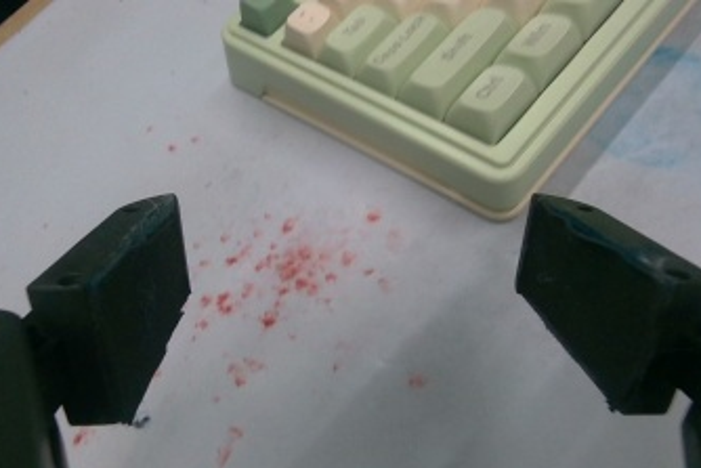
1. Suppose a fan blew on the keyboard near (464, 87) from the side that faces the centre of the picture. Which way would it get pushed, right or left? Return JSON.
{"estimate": "right"}
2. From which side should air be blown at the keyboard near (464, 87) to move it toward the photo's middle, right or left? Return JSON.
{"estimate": "right"}
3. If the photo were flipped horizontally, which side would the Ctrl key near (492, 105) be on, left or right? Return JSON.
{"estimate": "left"}
